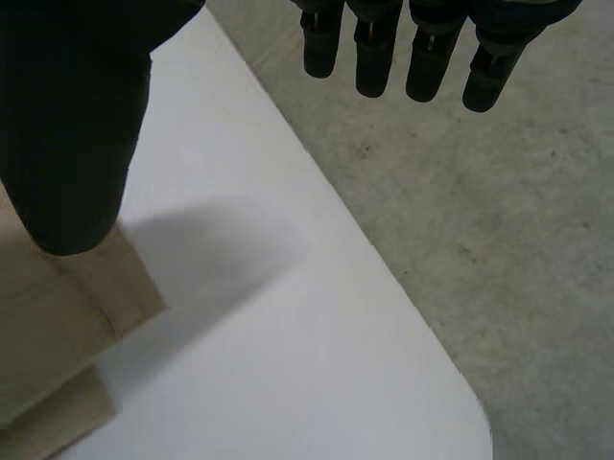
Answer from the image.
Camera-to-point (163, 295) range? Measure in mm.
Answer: roughly 236 millimeters
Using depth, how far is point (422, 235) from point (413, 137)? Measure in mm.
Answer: roughly 141 millimeters
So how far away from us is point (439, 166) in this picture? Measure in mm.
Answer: roughly 521 millimeters
